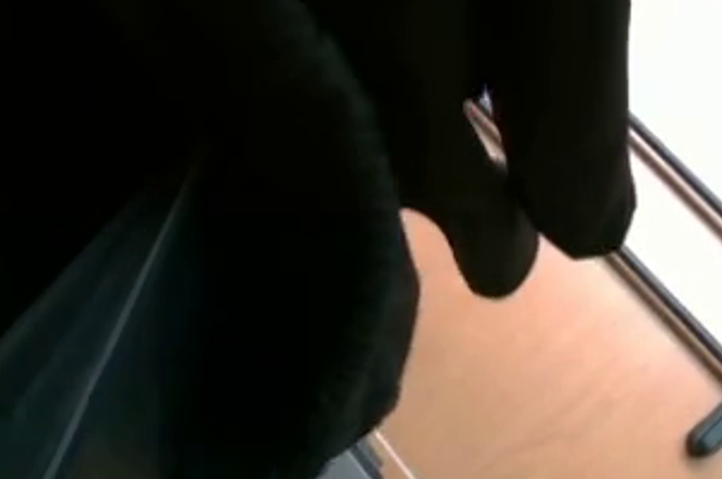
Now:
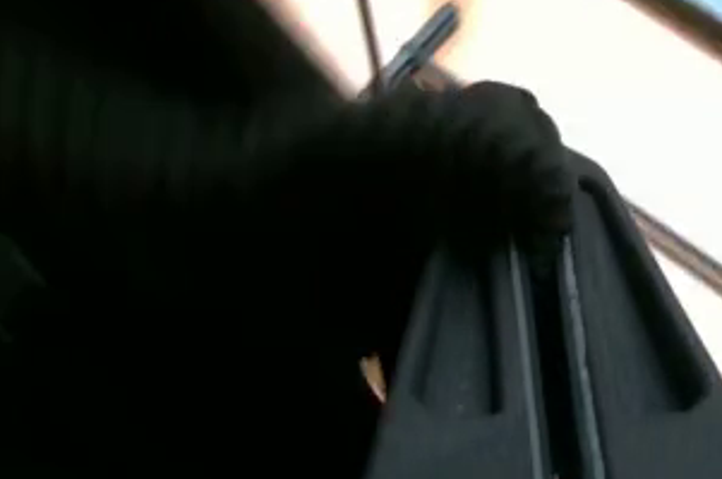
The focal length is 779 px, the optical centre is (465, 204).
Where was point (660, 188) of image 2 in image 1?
[716, 163]
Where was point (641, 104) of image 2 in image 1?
[711, 76]
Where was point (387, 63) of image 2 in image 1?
out of view
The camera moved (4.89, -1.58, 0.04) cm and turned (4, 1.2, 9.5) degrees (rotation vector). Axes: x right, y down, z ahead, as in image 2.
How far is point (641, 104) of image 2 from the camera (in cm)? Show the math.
Match in image 1: (711, 76)
Lens distortion: small
With the camera's turn undone = (711, 76) rotated by (-4, -1.2, -9.5) degrees = (671, 95)
Shift in x = 671 - 641 = 30 px
Pixels from centre = 671 - 465 = 206 px
Depth = (focal length × move right - pixels from centre × move ahead) / shift = (779 × 4.89 - 206 × 0.04) / 30 = (3809.31 - 8.24) / 30 = 3801.07 / 30 = 126.7 cm
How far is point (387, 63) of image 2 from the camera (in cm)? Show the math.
Match in image 1: out of view, so can't triangulate
Depth ≈ 132.3 cm
